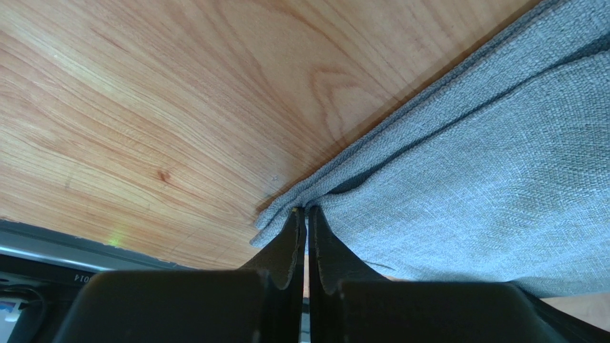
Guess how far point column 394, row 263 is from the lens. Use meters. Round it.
Around 0.21 m.
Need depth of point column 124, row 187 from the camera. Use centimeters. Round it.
Maybe 13 cm.
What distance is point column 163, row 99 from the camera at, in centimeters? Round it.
Point column 163, row 99 sits about 10 cm away.
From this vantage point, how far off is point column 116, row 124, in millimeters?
I'd estimate 104 mm.
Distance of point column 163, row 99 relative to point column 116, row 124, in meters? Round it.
The distance is about 0.02 m.
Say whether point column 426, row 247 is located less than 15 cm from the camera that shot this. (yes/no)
No
